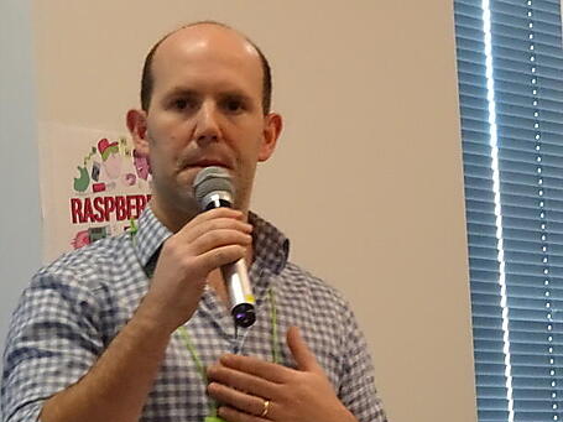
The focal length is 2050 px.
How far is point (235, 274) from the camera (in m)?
2.47
